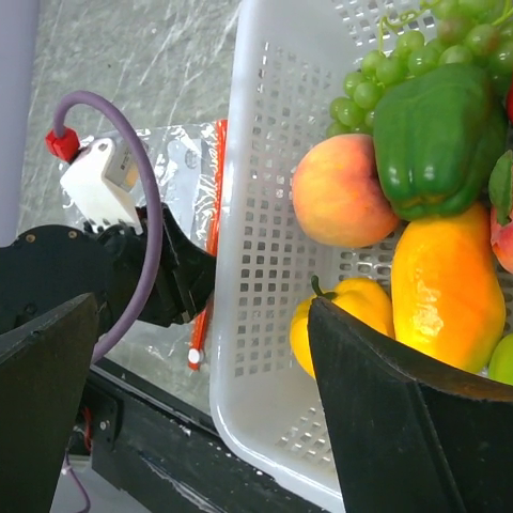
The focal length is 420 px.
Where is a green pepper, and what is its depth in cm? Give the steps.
Pixel: (439, 128)
Edges: (432, 70), (451, 215)
Span in pixels = √((451 - 432)² + (215 - 70)²) = 146 px
Real span ≈ 8.6 cm
Distance from the camera = focal length × real span / span in pixels = 420 × 8.6 / 146 = 24.7 cm
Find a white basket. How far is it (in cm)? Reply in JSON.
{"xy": [297, 48], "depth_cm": 31.6}
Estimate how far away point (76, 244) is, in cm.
22.5
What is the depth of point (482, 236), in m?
0.25
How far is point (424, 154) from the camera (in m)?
0.23
